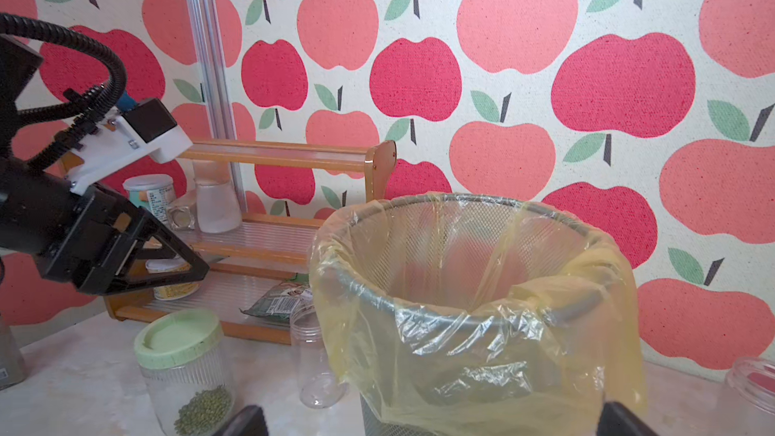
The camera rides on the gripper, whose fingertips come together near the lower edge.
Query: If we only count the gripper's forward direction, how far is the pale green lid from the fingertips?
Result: 0.229 metres
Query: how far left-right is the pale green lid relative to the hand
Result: left: 0.275 metres
